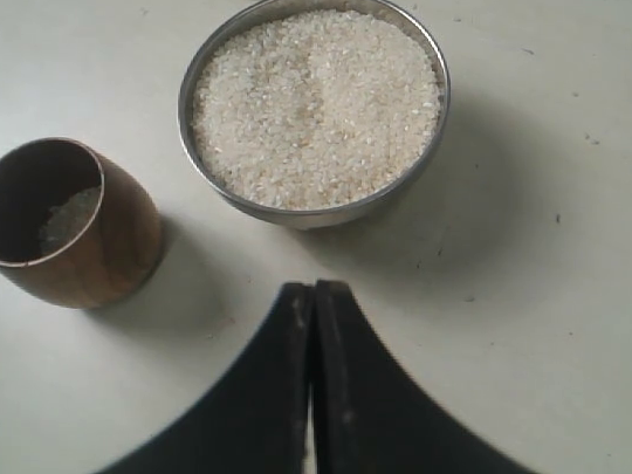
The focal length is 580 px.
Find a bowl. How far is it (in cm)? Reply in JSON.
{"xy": [295, 2], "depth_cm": 32.6}
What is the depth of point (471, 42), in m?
0.37
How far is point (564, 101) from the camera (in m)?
0.34
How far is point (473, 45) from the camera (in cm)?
37.0
